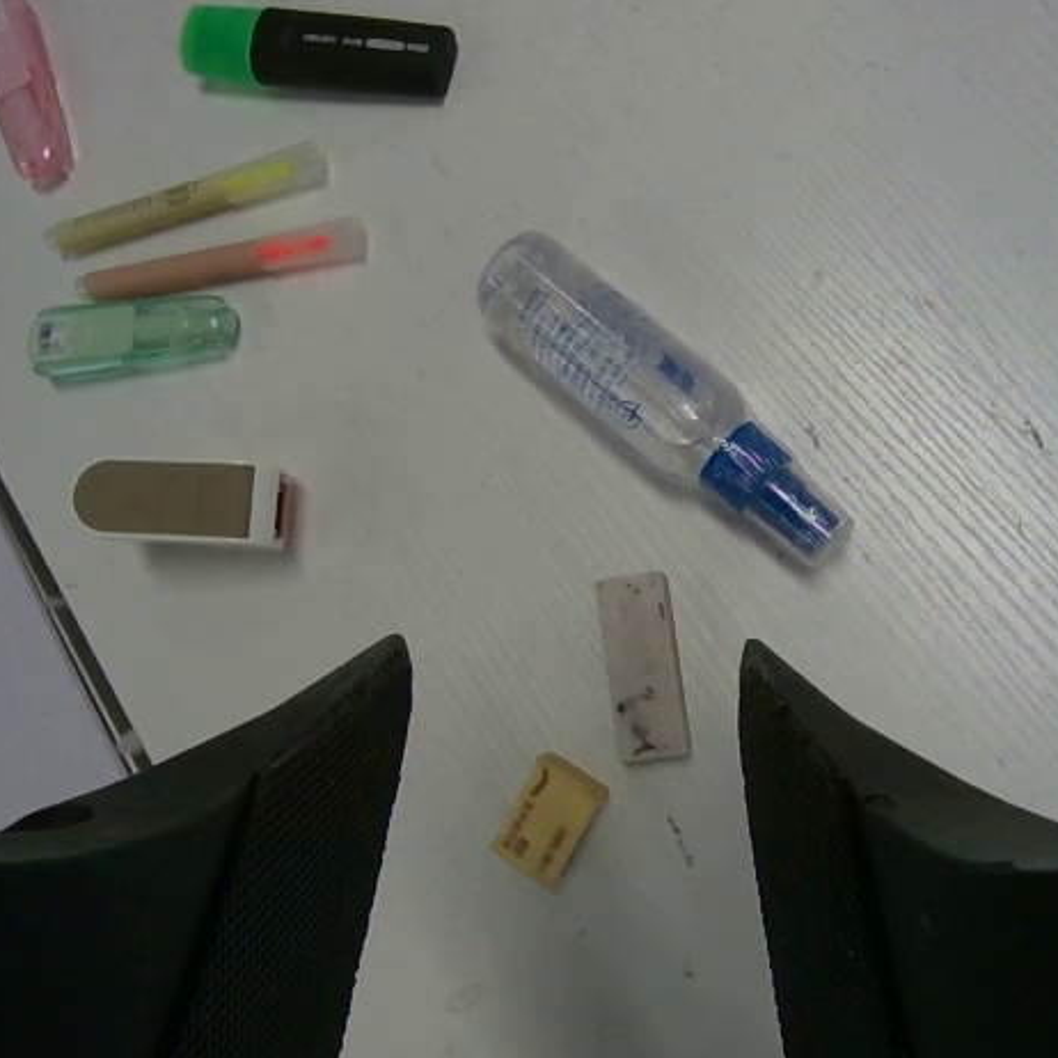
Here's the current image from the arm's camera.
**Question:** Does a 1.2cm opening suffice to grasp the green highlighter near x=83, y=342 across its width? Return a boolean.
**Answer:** false

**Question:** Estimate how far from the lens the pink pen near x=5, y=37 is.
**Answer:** 35.6cm

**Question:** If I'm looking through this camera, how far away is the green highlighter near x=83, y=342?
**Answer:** 32.8cm

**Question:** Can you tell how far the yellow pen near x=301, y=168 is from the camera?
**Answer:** 32.0cm

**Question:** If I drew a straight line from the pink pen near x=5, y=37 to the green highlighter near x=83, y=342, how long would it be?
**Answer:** 14.1cm

